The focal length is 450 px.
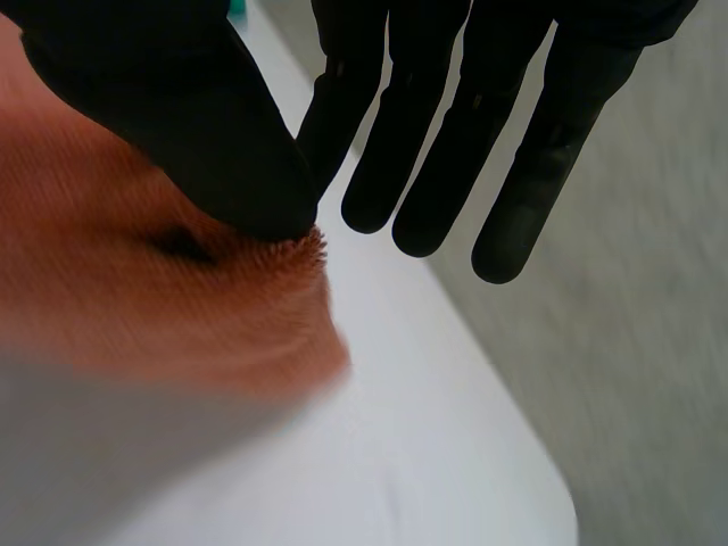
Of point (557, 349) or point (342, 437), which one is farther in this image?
point (557, 349)

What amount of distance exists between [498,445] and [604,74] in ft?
1.586

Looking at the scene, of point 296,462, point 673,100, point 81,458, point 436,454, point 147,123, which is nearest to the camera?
point 147,123

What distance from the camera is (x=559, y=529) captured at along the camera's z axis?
0.511 meters

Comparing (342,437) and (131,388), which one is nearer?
(131,388)

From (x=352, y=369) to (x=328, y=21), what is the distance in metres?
0.276

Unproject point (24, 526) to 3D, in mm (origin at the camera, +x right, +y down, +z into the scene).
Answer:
(-114, 87, 151)

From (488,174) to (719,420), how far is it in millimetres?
423

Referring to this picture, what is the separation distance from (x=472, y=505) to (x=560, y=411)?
0.996 ft

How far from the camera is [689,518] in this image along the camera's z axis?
573 millimetres

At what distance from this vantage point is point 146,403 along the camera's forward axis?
0.208 metres

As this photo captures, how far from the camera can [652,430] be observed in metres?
0.581

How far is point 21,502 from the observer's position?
6.04 inches

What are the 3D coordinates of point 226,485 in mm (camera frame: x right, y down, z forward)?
(-65, 105, 217)

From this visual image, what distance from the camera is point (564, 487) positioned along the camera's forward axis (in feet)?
2.017

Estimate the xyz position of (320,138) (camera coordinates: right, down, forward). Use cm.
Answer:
(-1.2, -3.9, 13.4)

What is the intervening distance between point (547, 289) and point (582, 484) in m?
0.279

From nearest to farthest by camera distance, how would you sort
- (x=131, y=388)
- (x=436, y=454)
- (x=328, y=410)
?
(x=131, y=388) < (x=328, y=410) < (x=436, y=454)

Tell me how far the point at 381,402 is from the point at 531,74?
1.587ft

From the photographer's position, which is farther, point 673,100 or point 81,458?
point 673,100

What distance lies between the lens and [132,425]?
197 millimetres

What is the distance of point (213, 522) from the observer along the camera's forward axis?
20.2cm

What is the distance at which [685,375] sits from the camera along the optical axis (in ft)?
1.834
